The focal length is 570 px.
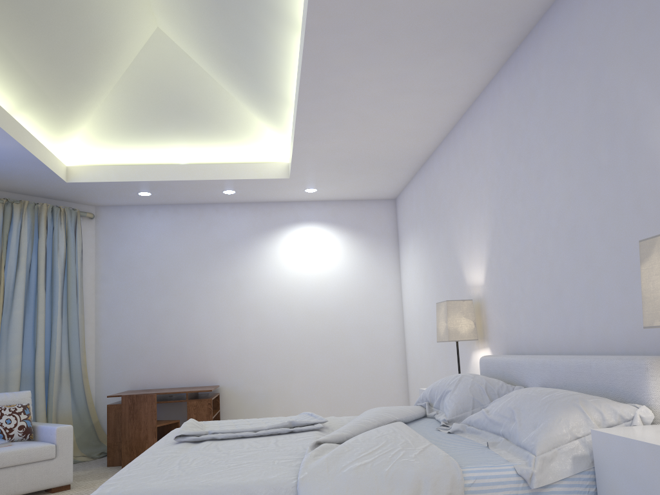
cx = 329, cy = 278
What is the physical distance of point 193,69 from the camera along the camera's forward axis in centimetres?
464

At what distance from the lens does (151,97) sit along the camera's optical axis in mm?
4801

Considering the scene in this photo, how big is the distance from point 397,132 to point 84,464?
3934mm

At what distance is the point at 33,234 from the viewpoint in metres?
5.31

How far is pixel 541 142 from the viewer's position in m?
2.93

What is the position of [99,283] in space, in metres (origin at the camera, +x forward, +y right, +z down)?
(5.83, -2.35, 0.05)

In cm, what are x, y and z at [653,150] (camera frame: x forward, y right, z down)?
(209, 118, -47)

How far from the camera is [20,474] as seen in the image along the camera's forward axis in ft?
12.6

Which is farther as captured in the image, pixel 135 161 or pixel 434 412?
pixel 135 161

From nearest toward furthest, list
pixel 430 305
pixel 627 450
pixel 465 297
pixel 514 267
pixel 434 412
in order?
pixel 627 450, pixel 434 412, pixel 514 267, pixel 465 297, pixel 430 305

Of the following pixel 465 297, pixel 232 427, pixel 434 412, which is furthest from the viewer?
pixel 465 297

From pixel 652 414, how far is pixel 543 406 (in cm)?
34

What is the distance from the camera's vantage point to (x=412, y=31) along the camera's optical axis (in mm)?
2947

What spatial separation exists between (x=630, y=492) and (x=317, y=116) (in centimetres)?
305

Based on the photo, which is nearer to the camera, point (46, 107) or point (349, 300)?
point (46, 107)

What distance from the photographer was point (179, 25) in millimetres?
4139

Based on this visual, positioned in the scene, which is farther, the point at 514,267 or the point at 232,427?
the point at 514,267

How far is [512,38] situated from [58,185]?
405cm

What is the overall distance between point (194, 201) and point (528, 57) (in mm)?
3824

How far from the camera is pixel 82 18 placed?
3788 mm

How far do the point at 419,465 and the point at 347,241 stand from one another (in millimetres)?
4453

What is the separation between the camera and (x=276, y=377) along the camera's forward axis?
19.3 ft

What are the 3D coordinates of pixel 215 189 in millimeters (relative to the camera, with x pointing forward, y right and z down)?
(5559, -1114, -860)
